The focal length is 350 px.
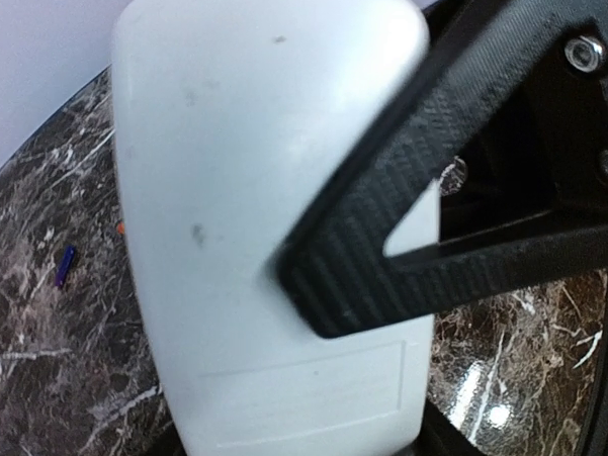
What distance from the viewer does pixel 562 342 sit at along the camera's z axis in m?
0.242

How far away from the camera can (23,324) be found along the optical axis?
24.1 cm

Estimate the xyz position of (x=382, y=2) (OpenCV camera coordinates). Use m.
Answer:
(0.013, -0.036, 0.046)

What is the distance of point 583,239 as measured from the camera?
0.163 feet

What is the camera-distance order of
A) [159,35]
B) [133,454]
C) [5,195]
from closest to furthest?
[159,35] < [133,454] < [5,195]

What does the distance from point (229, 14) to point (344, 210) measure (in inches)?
1.32

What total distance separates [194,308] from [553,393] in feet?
1.033

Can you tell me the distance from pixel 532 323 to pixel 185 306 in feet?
1.007

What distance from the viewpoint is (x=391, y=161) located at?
4.5cm

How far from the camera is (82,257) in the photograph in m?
0.278

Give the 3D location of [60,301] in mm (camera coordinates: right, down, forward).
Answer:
(-219, 67, 255)

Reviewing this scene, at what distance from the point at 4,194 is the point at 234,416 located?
441mm

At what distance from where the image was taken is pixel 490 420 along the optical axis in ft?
0.221

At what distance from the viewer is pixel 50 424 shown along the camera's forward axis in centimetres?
20.1

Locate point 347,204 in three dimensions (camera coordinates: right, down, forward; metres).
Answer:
(0.006, -0.003, 0.047)

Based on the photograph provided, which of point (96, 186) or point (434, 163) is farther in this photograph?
point (96, 186)

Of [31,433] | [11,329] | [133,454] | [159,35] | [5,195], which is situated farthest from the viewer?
[5,195]

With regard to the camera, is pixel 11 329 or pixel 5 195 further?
pixel 5 195

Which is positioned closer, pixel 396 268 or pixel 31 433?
pixel 396 268

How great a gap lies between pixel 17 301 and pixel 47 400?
4.09 inches

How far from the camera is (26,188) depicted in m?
0.316

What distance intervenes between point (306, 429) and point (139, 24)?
0.252ft

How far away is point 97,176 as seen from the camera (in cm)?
32.3
